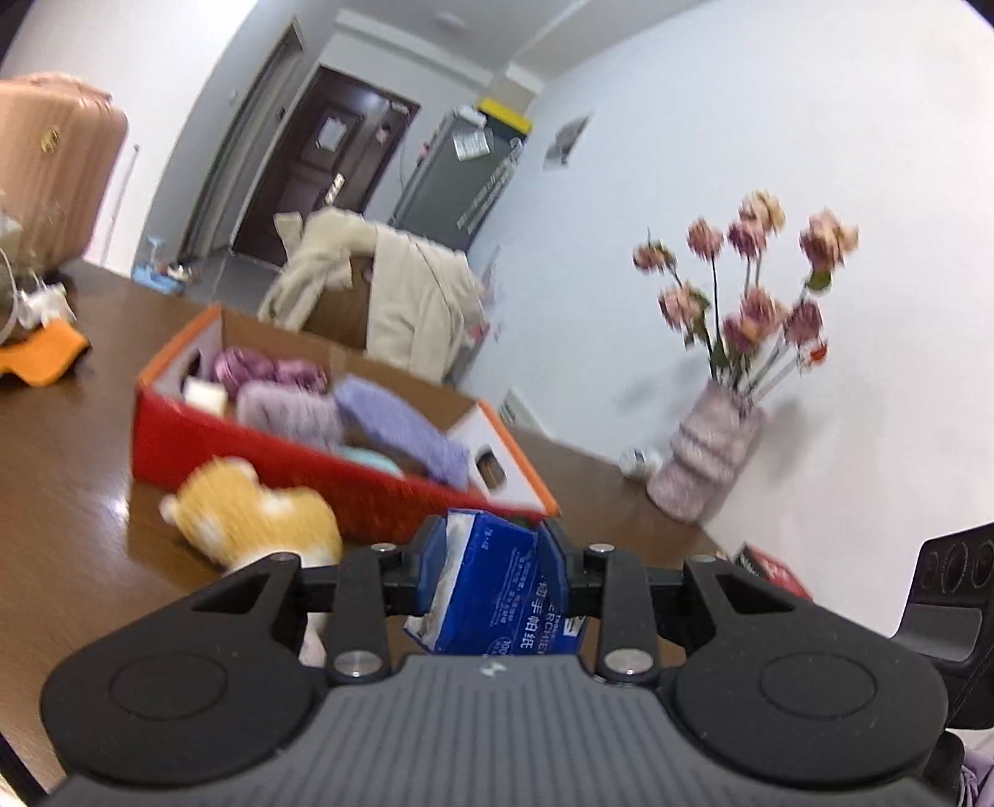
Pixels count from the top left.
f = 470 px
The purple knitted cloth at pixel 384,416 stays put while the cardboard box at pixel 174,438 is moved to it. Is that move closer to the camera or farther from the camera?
farther
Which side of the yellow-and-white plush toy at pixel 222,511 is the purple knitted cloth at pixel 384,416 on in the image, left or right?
right
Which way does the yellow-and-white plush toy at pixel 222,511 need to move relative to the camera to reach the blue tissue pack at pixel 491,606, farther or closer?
closer
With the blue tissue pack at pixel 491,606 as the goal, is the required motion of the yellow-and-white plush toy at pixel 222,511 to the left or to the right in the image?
right
